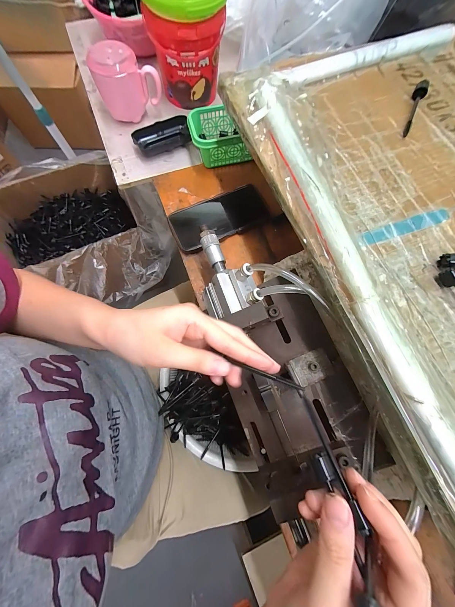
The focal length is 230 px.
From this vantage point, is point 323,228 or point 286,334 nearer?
point 323,228

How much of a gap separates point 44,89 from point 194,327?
157.4 centimetres

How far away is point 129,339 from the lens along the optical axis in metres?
0.176

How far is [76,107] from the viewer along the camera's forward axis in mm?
1123

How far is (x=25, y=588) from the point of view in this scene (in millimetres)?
136

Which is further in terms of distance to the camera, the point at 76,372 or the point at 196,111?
the point at 196,111

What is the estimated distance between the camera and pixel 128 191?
75.4cm

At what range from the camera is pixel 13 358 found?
178mm

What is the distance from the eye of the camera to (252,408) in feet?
0.953

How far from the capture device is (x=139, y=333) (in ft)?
0.577

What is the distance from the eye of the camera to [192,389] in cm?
44.5

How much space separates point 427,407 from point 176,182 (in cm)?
46.0

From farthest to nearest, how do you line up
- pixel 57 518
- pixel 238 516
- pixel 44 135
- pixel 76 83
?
pixel 44 135, pixel 76 83, pixel 238 516, pixel 57 518

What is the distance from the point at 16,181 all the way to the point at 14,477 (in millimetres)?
912

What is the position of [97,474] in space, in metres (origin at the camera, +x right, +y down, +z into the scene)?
(-0.118, 0.155, 0.204)

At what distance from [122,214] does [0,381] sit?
835mm

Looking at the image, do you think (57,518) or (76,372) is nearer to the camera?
(57,518)

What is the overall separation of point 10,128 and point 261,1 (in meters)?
1.592

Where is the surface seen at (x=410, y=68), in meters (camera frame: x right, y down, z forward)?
(0.256, -0.327, 0.315)

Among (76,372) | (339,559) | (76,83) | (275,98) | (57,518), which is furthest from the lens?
(76,83)

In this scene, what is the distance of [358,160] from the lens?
26.5cm

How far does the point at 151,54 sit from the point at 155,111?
0.171m

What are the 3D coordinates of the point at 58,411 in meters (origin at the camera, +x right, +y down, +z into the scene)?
(-0.138, 0.088, 0.184)
